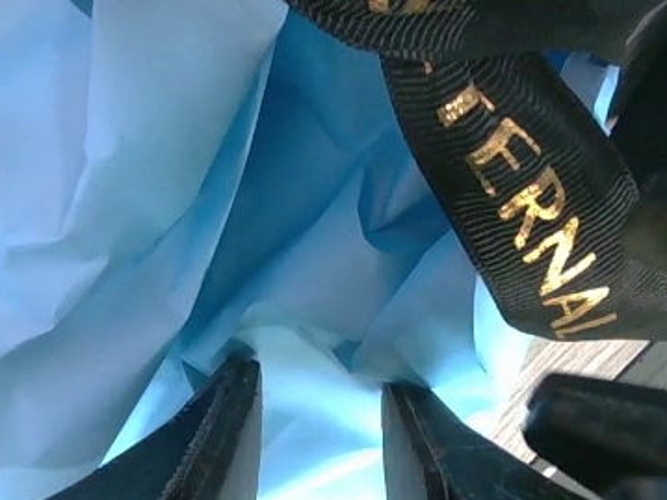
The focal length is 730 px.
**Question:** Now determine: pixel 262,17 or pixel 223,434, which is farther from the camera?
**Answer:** That's pixel 223,434.

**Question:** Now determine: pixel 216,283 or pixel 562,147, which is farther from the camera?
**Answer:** That's pixel 216,283.

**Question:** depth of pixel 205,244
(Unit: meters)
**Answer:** Roughly 0.104 m.

